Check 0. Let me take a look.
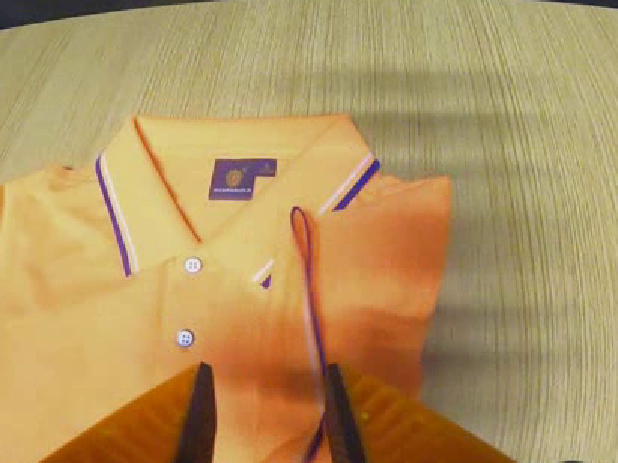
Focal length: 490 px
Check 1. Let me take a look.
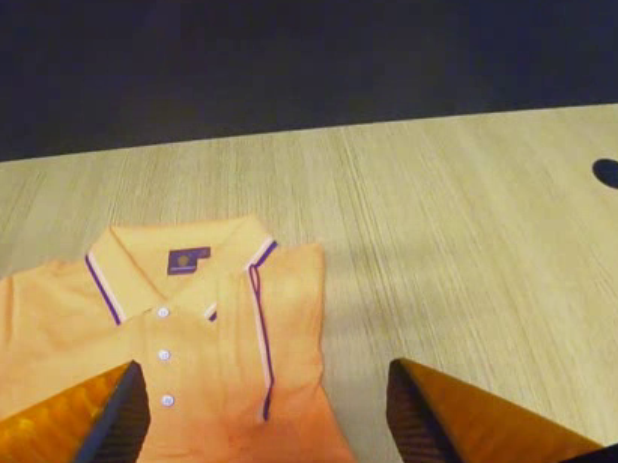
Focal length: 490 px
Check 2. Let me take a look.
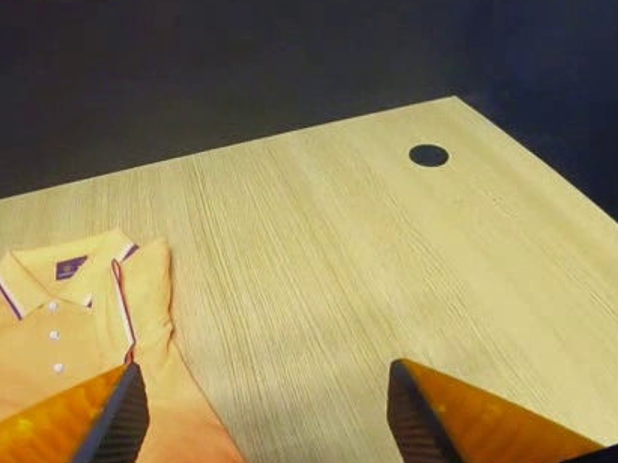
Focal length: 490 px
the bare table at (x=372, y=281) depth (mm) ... 471
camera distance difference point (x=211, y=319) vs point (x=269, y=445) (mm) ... 110
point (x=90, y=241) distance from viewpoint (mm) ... 533
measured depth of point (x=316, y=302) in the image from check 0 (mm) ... 245
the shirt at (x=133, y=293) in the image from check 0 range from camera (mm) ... 254
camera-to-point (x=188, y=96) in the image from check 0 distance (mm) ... 333
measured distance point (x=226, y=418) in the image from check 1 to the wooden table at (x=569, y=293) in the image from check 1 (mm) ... 308
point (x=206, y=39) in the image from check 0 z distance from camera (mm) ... 358
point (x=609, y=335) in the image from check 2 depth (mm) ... 375
